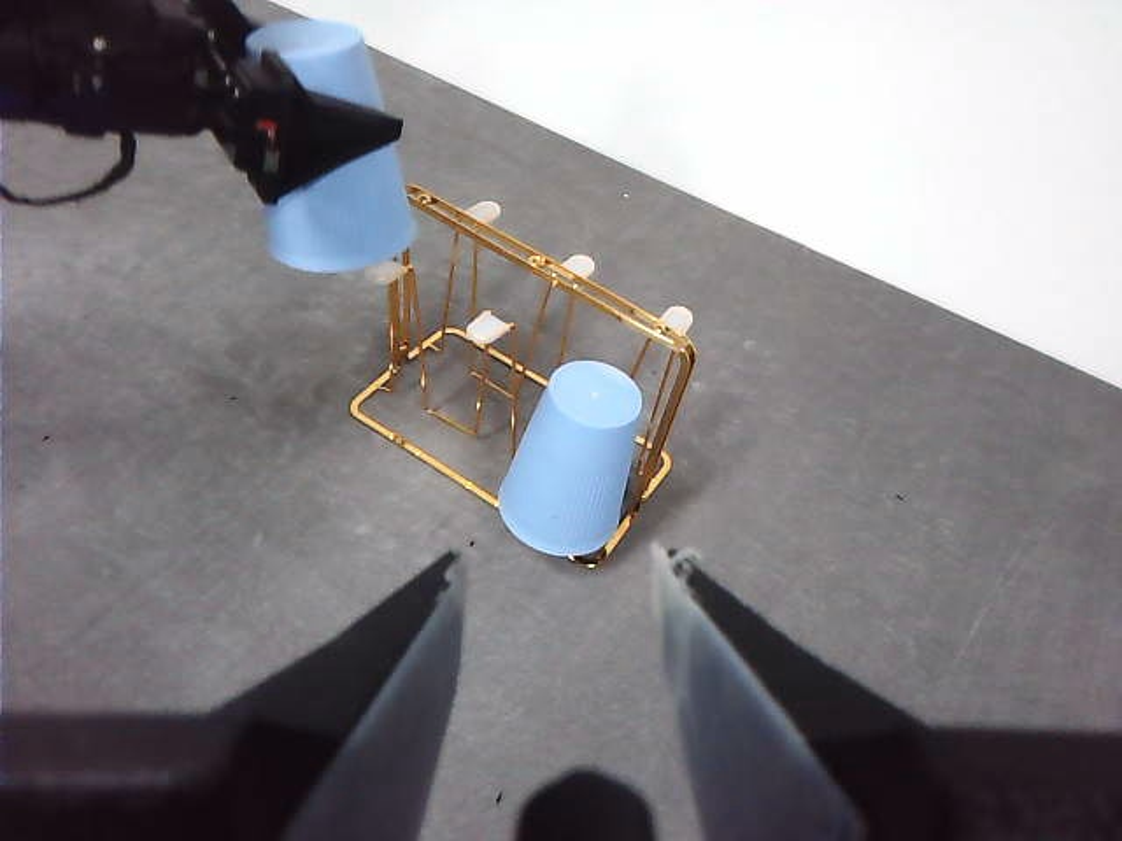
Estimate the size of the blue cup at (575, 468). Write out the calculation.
Actual size ≈ 12.5 cm
Edge pixels: (538, 550), (620, 372)
Apparent size = √((620 - 538)² + (550 - 372)²) = 196 px
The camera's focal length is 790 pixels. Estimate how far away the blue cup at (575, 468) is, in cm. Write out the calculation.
Depth = focal length × actual size / apparent size = 790 × 12.5 / 196 = 50.4 cm
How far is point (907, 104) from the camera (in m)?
0.726
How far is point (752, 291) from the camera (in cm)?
78.3
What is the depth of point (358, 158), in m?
0.418
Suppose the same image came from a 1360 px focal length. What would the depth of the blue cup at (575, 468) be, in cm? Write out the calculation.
Depth = focal length × actual size / apparent size = 1360 × 12.5 / 196 = 86.7 cm
